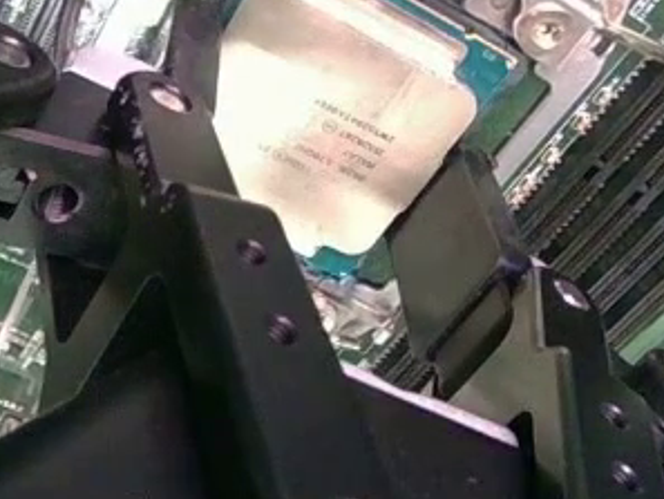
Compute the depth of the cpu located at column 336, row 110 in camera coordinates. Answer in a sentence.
Measured from the camera, the cpu located at column 336, row 110 is 14 centimeters away.

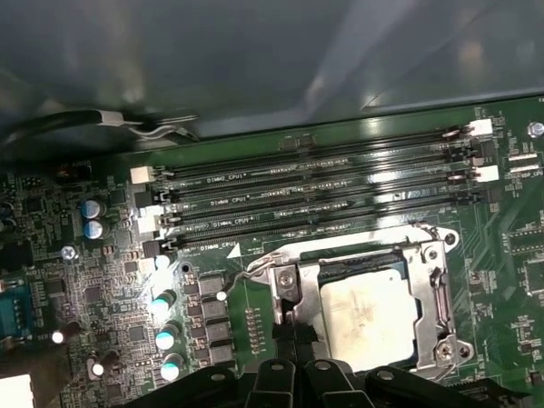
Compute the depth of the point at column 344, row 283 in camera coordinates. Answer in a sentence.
Measured from the camera, the point at column 344, row 283 is 16 centimeters away.

